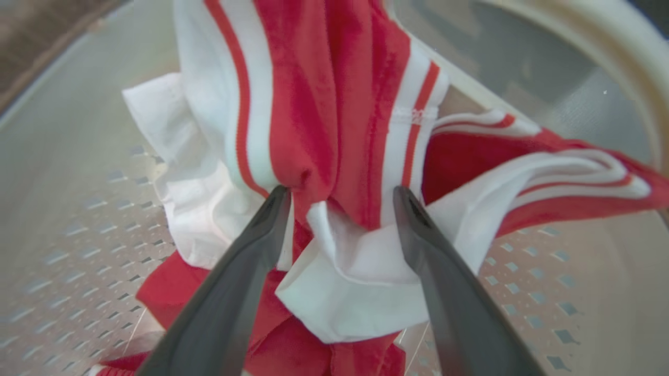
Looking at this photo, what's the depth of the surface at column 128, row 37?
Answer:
0.198 m
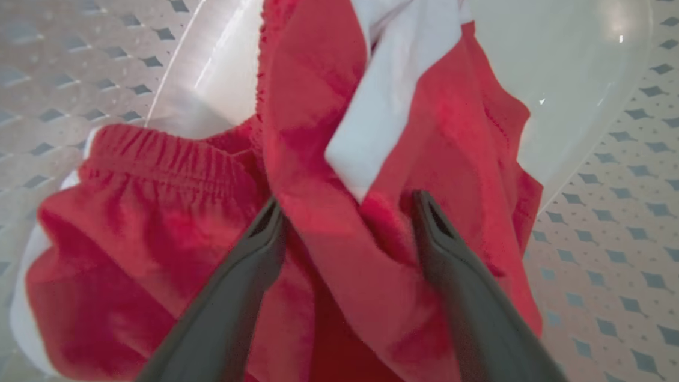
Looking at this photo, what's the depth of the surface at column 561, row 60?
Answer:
0.141 m
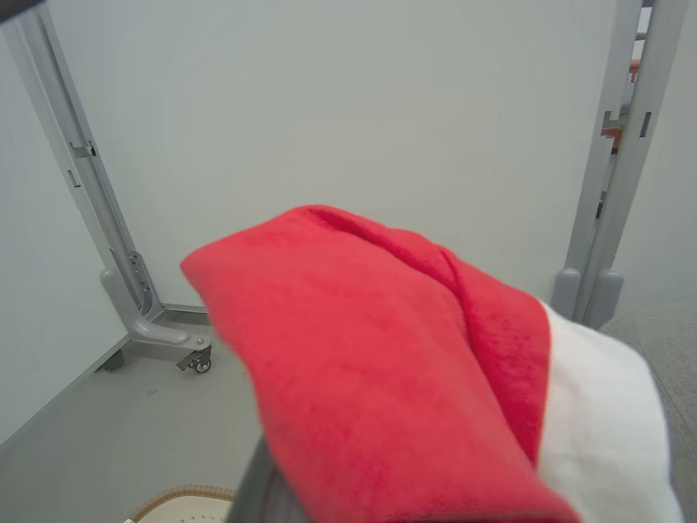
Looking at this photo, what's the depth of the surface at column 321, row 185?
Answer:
0.662 m
